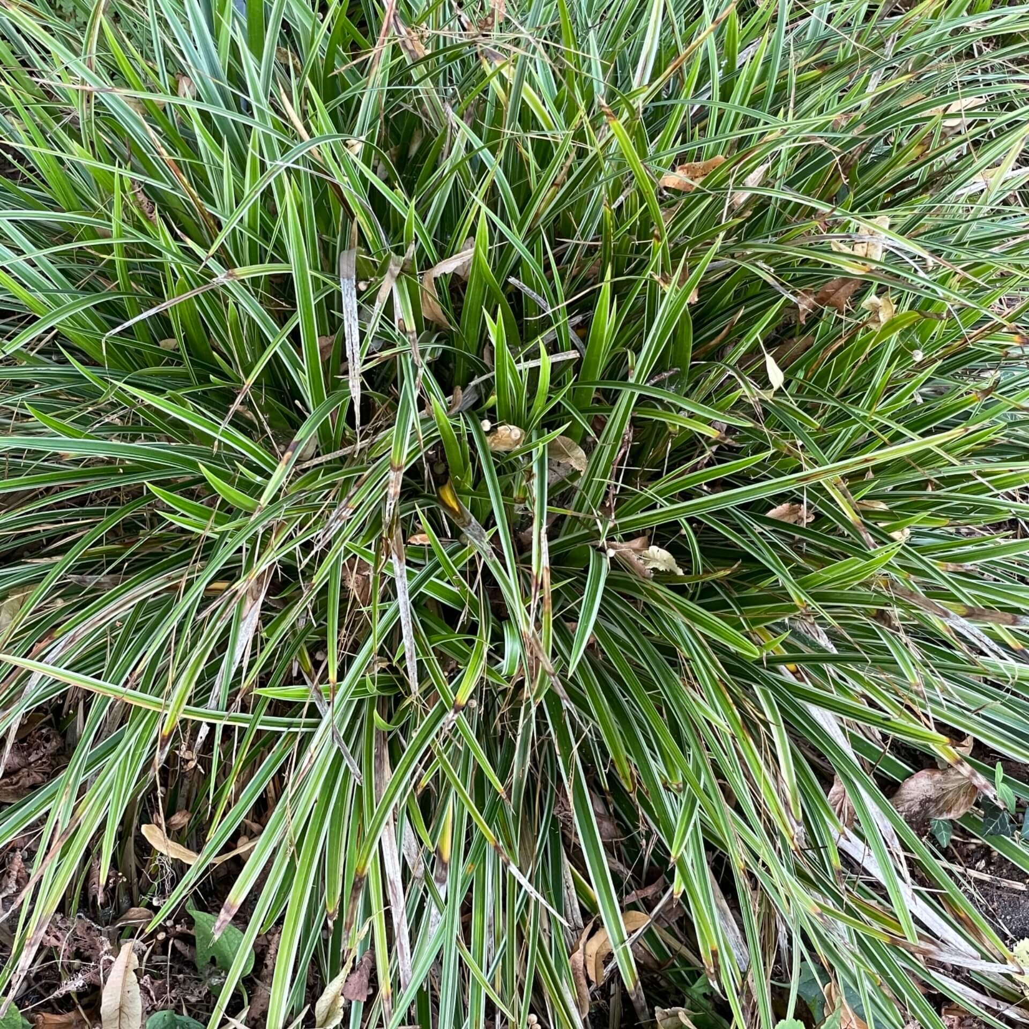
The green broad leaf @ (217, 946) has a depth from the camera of 724 mm.
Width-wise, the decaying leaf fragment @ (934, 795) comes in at 35 mm.
